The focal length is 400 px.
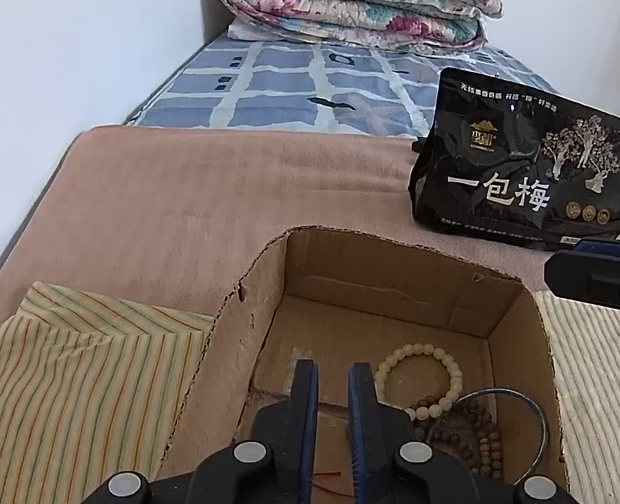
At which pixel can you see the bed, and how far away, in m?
(198,198), 0.374 m

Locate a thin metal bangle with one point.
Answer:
(541, 419)

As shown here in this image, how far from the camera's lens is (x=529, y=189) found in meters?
0.336

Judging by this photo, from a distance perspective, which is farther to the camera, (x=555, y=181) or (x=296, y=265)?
(x=555, y=181)

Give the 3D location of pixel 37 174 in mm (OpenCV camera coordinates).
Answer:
(-295, -86, 359)

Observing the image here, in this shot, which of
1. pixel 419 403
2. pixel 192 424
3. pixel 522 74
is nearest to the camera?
pixel 192 424

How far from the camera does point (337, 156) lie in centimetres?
44.8

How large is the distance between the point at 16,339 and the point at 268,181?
278 mm

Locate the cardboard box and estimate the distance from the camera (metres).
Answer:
[394,277], 0.258 metres

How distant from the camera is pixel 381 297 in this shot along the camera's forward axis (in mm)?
268

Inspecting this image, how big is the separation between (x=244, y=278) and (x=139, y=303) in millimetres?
106

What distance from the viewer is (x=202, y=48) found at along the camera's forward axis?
0.934 meters

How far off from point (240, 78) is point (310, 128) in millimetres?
278

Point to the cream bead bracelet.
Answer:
(417, 372)

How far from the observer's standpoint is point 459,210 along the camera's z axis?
0.350m

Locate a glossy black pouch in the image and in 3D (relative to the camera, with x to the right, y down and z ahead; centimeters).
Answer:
(526, 173), at (20.0, -7.5, 33.2)

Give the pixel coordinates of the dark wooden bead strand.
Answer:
(479, 434)

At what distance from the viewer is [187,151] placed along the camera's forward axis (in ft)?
1.420

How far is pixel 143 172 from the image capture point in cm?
39.8

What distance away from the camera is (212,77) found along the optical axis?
717 millimetres

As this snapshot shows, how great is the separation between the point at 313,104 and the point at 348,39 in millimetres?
494

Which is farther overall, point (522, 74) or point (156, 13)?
point (522, 74)

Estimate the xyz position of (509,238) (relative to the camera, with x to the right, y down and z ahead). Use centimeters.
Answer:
(19.3, -1.5, 35.8)
